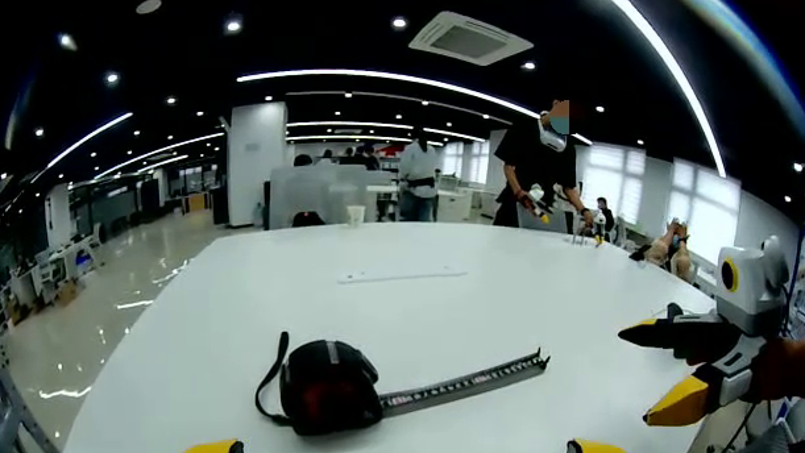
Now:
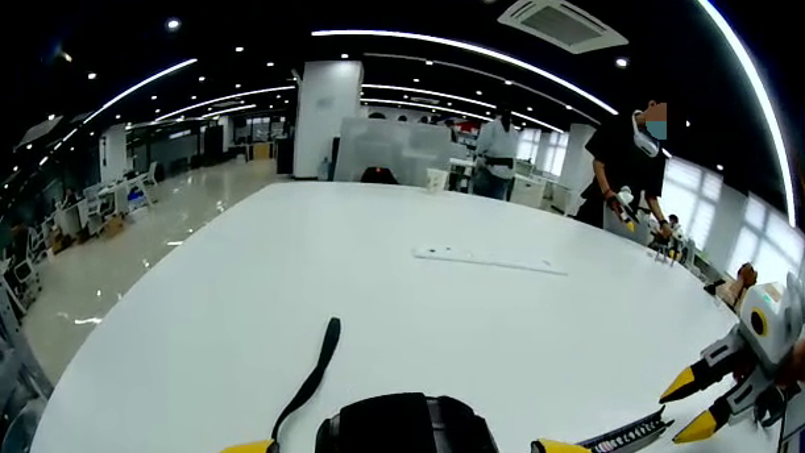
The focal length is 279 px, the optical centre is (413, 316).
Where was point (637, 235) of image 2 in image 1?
[553, 225]
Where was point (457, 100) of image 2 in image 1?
[379, 127]
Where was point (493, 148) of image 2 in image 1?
[413, 171]
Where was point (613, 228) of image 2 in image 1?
[528, 224]
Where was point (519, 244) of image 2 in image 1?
[427, 257]
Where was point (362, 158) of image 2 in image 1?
[293, 200]
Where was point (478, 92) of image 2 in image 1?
[398, 116]
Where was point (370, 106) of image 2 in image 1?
[296, 144]
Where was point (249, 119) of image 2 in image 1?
[182, 170]
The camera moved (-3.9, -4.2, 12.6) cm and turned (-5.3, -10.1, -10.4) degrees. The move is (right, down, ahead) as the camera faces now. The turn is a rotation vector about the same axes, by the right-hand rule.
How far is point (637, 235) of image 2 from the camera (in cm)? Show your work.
Same point in image 1: (553, 225)
Lens distortion: too large to triangulate
Depth by eye ≈ 108.5 cm
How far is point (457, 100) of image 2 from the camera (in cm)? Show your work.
Same point in image 1: (379, 127)
Lens distortion: too large to triangulate
Depth by eye ≈ 462.8 cm
